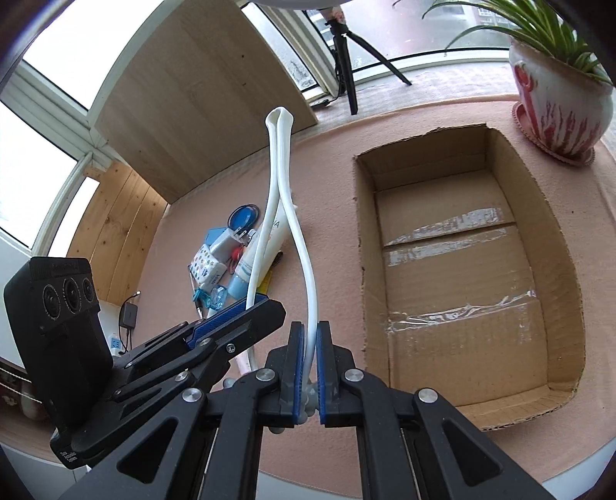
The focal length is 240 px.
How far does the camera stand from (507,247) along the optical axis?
170 millimetres

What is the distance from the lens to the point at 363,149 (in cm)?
32.0

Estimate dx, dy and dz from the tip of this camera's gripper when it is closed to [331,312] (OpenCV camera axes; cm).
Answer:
(2.2, 1.1, 12.1)

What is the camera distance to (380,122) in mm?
325

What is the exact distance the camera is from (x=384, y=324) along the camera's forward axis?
199 millimetres

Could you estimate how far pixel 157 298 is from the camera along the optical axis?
47.5 cm

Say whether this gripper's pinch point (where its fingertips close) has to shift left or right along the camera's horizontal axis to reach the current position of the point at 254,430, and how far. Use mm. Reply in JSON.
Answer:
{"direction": "left", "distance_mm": 17}

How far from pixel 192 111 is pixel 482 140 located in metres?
0.54

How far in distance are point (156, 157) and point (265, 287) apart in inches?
21.11

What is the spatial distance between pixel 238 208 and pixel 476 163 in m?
0.36

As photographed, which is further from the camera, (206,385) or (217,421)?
(206,385)

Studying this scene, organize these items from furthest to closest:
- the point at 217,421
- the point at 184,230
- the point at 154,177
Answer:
1. the point at 154,177
2. the point at 184,230
3. the point at 217,421

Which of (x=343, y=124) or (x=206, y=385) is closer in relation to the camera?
(x=206, y=385)

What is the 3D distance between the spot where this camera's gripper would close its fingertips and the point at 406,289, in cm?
12.5

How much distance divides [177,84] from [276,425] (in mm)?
589

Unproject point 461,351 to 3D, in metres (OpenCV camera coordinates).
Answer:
(0.130, 0.072, 0.164)

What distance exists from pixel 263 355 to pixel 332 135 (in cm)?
36.2

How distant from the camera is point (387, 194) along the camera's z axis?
26.2 cm

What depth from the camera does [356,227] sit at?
27.5 centimetres

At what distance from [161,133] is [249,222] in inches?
15.38

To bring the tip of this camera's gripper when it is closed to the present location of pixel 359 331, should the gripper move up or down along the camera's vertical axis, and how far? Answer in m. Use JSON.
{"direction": "down", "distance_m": 0.027}

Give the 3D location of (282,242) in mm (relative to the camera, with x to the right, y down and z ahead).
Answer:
(-33, -31, 295)

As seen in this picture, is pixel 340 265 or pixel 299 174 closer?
pixel 340 265

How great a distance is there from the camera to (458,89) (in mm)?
275

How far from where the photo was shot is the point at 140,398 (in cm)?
6.9

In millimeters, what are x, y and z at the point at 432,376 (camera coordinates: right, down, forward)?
(105, 94, 169)

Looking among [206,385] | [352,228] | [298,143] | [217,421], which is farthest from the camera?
[298,143]
